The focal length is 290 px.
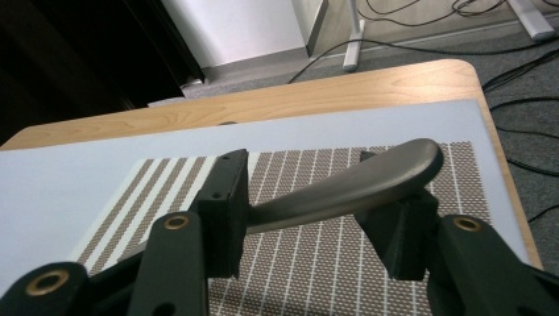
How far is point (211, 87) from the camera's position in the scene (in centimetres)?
190.6

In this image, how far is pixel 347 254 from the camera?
16.1cm

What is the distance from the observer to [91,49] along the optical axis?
52.09 inches

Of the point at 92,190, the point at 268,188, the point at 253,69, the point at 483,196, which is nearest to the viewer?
the point at 483,196

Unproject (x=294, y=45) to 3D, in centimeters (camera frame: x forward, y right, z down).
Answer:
(167.4, 9.2, -65.7)

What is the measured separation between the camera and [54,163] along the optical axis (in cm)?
38.5

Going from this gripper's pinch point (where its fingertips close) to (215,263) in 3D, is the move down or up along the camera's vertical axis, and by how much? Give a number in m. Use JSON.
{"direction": "down", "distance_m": 0.023}

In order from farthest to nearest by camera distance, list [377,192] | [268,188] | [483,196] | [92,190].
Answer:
[92,190] → [268,188] → [483,196] → [377,192]

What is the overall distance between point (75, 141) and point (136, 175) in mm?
255

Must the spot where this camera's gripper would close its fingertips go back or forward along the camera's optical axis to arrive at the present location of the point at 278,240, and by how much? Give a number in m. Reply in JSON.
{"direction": "forward", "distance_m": 0.069}

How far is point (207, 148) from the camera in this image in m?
0.280

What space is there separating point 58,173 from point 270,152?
0.979 ft

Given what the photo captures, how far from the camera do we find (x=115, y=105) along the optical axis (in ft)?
5.039

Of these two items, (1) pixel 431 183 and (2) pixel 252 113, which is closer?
(1) pixel 431 183

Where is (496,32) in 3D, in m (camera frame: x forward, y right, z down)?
(1.272, 0.973, -0.561)

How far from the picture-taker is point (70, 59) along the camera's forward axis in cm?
133.1

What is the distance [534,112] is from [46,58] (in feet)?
6.344

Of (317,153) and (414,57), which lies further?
(414,57)

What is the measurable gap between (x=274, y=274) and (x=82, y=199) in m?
0.242

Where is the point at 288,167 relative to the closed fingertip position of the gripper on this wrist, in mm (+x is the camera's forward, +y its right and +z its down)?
(111, -2, 2)

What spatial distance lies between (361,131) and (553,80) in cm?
121.7

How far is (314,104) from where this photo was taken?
305 millimetres

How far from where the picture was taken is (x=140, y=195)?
264 mm

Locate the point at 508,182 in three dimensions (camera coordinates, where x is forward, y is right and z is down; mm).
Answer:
(181, 146, 16)

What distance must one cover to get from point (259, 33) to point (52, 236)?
5.296 ft

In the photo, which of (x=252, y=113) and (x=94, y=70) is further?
(x=94, y=70)

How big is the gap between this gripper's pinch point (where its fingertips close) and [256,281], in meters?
0.089
